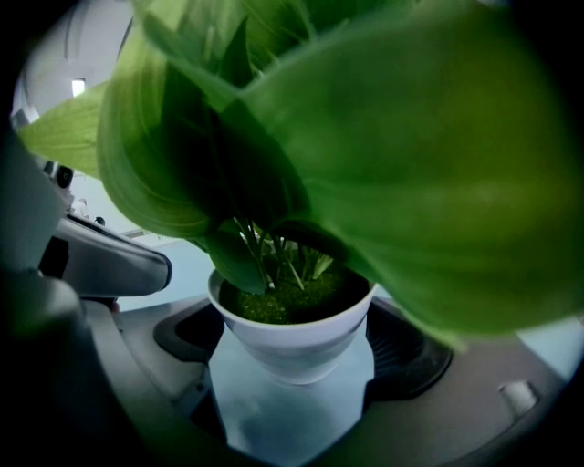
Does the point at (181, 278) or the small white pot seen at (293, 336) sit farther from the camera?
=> The point at (181, 278), by depth.
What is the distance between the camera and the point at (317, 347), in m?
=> The camera is 0.067 m from the point at (317, 347).
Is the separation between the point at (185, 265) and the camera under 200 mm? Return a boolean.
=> false
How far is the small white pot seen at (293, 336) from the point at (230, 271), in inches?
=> That's roughly 2.2 in.
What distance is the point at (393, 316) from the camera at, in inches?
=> About 2.4 in from the camera.
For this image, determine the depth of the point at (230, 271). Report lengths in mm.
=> 87 mm, roughly.
